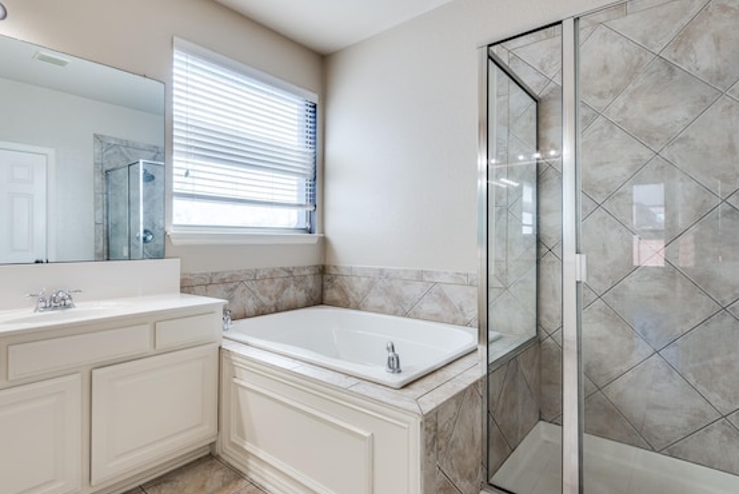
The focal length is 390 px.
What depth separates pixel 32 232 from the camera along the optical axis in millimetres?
1813

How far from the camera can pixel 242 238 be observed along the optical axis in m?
2.68

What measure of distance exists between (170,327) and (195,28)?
1.86m

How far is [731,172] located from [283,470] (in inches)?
93.9

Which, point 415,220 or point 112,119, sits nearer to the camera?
point 112,119

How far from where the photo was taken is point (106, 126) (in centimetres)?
206

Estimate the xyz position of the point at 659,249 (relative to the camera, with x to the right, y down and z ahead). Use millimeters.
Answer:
(1415, 9, 1886)

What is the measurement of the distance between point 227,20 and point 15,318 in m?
2.13

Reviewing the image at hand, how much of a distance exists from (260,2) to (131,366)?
2287 mm

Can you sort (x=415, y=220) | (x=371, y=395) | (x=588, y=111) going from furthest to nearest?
(x=415, y=220) → (x=588, y=111) → (x=371, y=395)

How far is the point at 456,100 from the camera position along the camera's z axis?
2.43m

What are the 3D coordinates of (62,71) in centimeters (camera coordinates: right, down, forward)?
(-153, -87, 191)

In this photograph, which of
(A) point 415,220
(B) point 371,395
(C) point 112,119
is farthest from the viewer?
(A) point 415,220

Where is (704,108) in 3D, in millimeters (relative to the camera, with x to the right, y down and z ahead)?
(1538, -633, 1762)

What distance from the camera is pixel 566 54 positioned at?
5.07 feet

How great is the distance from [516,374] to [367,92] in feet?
7.19

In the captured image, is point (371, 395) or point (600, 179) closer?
point (371, 395)

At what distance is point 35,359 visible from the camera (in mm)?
1452

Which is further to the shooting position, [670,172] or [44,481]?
[670,172]

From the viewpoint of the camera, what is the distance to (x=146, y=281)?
2185mm

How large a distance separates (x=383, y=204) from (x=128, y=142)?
163 centimetres

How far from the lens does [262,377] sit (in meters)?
1.81

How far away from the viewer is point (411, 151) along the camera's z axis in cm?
267
